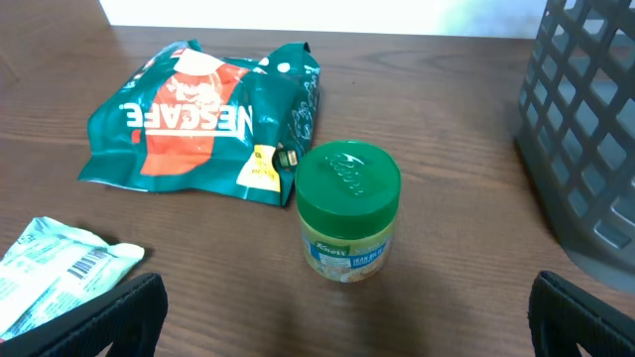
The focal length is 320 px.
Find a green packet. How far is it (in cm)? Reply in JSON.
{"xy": [201, 127], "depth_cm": 29.1}
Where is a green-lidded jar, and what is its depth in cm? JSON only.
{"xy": [347, 174], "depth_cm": 19.9}
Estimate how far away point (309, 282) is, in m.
0.239
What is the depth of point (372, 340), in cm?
20.9
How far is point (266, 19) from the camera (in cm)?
58.0
